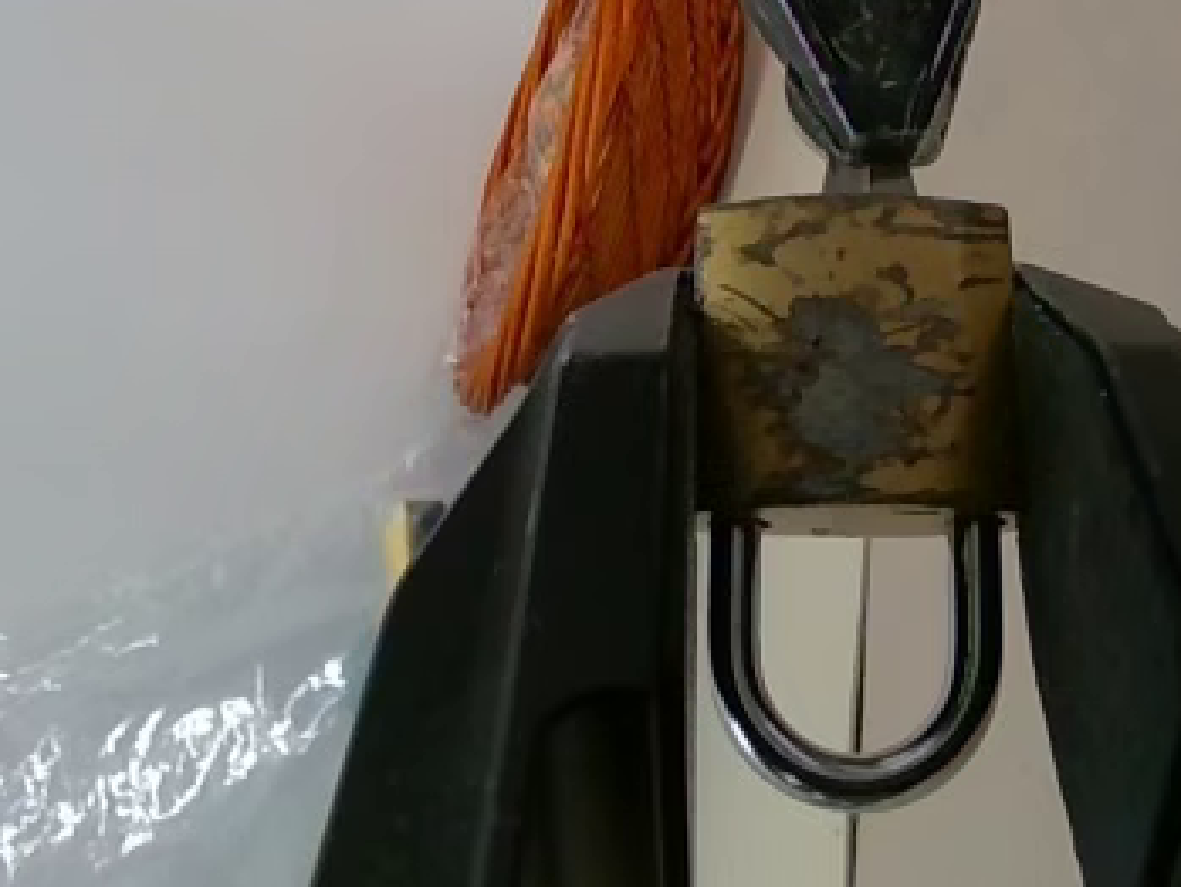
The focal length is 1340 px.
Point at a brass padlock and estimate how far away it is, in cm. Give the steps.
Location: (854, 347)
Endpoints: (854, 198), (854, 807)
Size in the image = 807 - 198 = 609 px
True size ≈ 4.3 cm
Depth = focal length * true size / size in the image = 1340 * 4.3 / 609 = 9.5 cm
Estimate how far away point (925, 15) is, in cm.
10.0
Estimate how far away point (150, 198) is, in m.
0.69
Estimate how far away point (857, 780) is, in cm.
9.5
